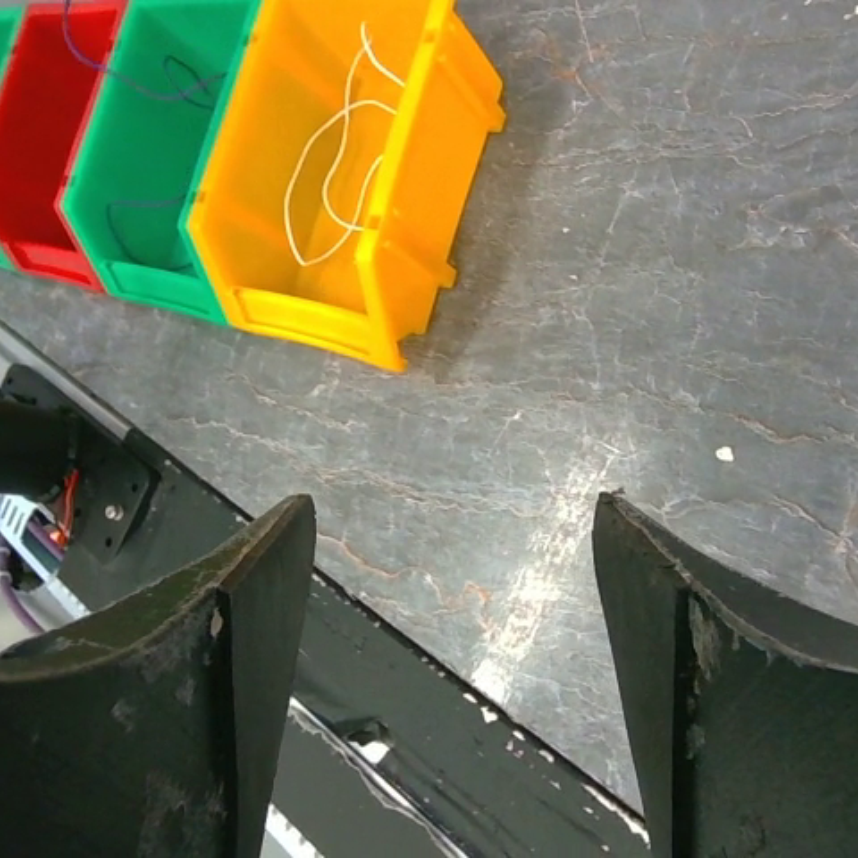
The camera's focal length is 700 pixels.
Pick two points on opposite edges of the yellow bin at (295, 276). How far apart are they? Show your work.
Actual span ≈ 13.1 cm
Edge pixels: (221, 125), (463, 201)
Apparent span = √((463 − 221)² + (201 − 125)²) = 254 px
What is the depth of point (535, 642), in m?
0.321
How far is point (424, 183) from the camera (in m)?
0.335
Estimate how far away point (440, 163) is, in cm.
34.3
